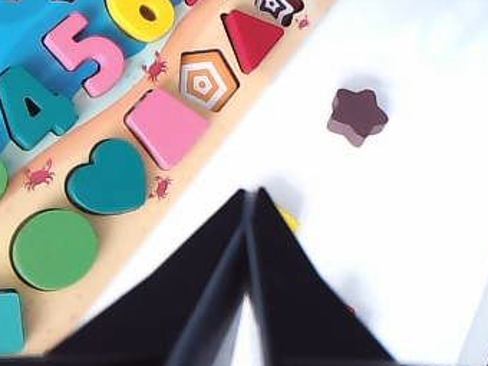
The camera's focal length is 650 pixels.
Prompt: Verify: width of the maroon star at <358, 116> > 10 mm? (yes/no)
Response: Yes.

